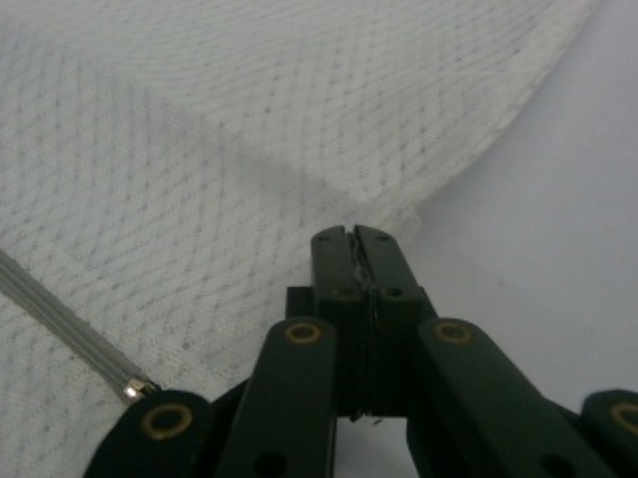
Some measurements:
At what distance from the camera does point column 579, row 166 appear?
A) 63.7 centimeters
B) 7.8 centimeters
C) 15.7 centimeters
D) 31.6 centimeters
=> C)
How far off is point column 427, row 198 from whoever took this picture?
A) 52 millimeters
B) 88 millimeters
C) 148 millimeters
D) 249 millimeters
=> C)
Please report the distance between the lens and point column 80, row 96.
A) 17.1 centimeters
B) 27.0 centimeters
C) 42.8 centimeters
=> A)
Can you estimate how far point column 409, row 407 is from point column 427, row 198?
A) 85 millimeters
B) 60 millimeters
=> A)
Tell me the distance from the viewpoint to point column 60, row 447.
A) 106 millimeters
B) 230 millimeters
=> A)
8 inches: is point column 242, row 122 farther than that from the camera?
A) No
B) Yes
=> A)
